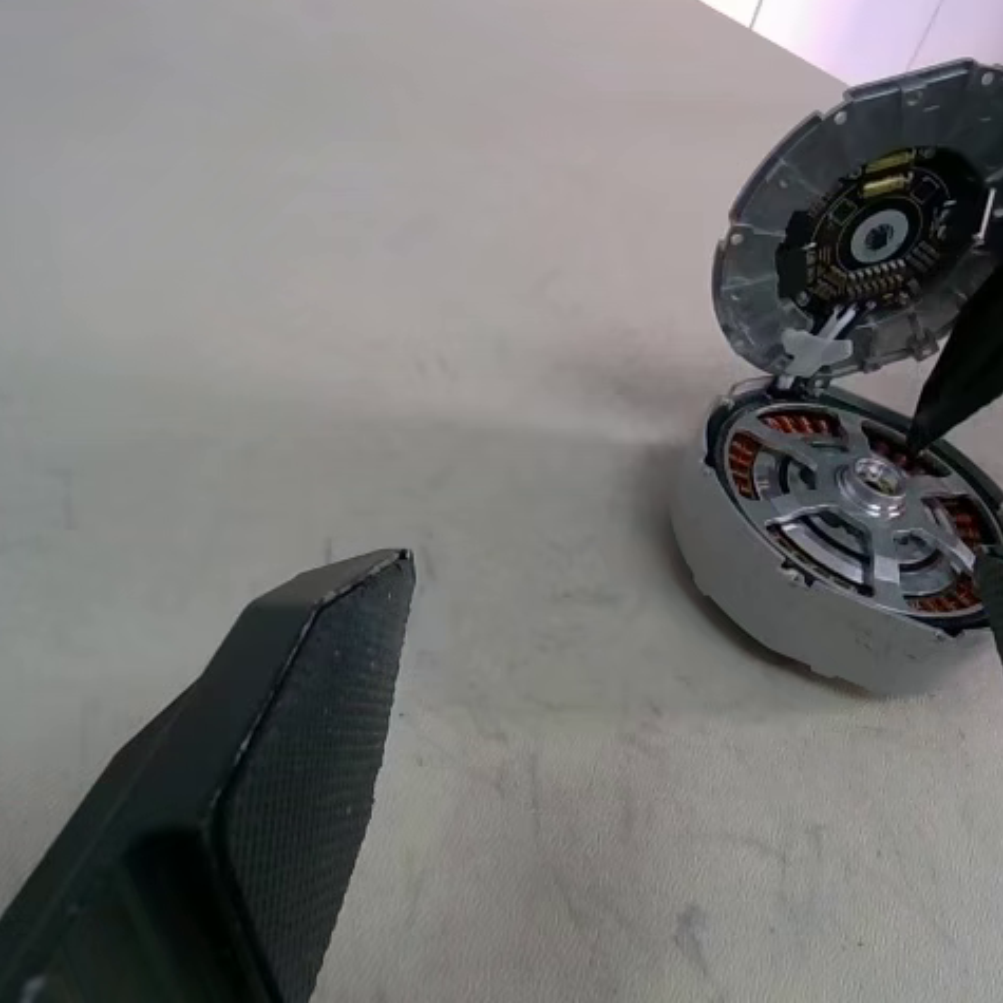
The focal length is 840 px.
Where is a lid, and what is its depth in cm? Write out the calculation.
Position in the image: (894, 199)
Edges: (764, 368), (994, 65)
Size in pixels = sqrt((994 - 764)^2 + (368 - 65)^2) = 380 px
True size: about 8.3 cm
Distance from the camera = focal length * true size / size in pixels = 840 * 8.3 / 380 = 18.3 cm
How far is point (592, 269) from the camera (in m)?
0.320
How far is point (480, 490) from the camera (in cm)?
21.7
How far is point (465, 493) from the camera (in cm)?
21.5
